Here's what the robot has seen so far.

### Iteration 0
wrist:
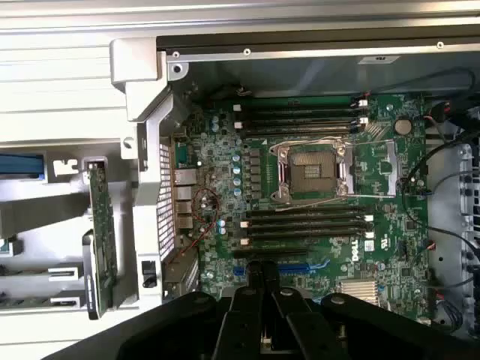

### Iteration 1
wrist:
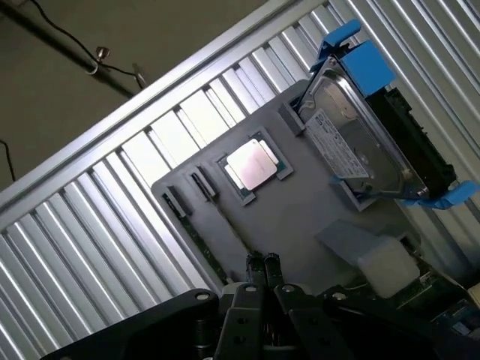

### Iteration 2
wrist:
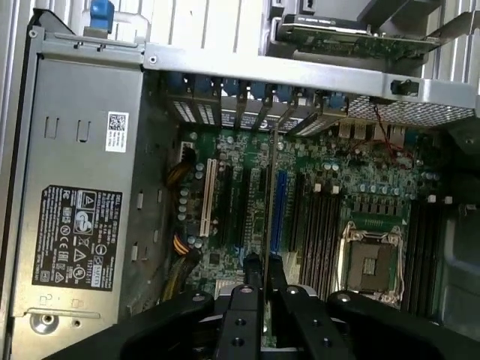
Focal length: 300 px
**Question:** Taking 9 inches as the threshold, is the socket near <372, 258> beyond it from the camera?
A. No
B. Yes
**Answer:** B

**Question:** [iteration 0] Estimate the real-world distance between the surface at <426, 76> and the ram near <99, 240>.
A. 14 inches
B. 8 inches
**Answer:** A

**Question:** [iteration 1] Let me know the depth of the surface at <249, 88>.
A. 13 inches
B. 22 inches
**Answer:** A

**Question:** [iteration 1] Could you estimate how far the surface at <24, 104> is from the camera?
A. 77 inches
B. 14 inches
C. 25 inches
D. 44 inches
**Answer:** D

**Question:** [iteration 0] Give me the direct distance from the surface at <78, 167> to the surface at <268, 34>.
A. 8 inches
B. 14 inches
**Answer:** A

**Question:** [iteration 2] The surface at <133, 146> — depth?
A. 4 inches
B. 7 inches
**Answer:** B

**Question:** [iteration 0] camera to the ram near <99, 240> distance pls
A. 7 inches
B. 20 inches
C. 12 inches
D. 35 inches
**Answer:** C

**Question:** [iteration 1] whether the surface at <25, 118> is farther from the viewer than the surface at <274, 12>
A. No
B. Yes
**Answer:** B

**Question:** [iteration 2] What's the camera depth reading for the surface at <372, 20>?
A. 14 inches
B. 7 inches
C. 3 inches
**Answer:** A

